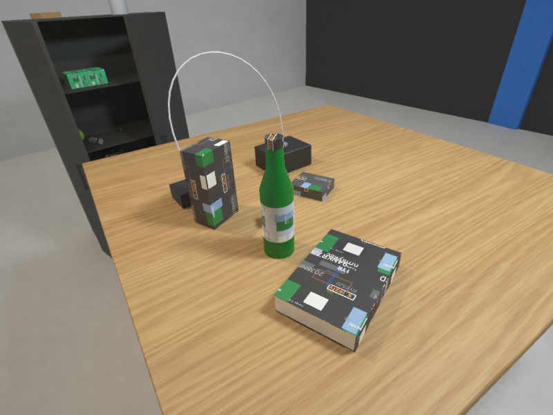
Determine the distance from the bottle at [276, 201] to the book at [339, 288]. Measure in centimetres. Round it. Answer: Going straight from the bottle at [276, 201] to the book at [339, 288] covers 17 cm.
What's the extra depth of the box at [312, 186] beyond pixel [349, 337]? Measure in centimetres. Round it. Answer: Depth-wise, the box at [312, 186] exceeds pixel [349, 337] by 35 cm.
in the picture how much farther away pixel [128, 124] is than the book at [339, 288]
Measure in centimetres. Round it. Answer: Relative to the camera, pixel [128, 124] is deeper than the book at [339, 288] by 137 cm.
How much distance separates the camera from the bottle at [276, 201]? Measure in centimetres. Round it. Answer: Seen from the camera, the bottle at [276, 201] lies at a depth of 54 cm.
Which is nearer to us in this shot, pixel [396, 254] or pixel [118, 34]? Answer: In this photo, of pixel [396, 254] and pixel [118, 34], the one closer to the camera is pixel [396, 254].
